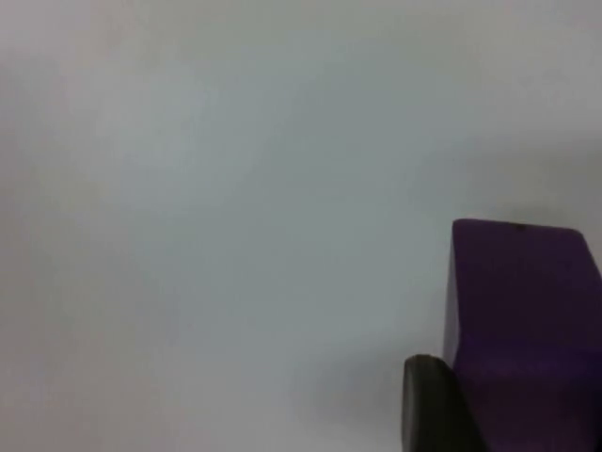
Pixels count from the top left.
Input: What distance is the purple block at [522, 321] from the camera at?
A) 11.3cm B) 6.5cm C) 19.6cm D) 3.8cm
Output: A
Input: What distance is the surface at [514, 266] from the camera at?
A) 7.8cm B) 21.0cm C) 12.8cm D) 4.8cm
Output: C
Input: What distance is the surface at [517, 134] from the camera at?
A) 5.6cm B) 3.0cm C) 10.7cm D) 20.5cm
Output: D
Input: What distance is the surface at [390, 96] from the camera at?
A) 9.6cm B) 21.1cm
Output: B
Input: What distance is the surface at [340, 216] from the camera at?
A) 20.4cm B) 10.9cm
Output: A
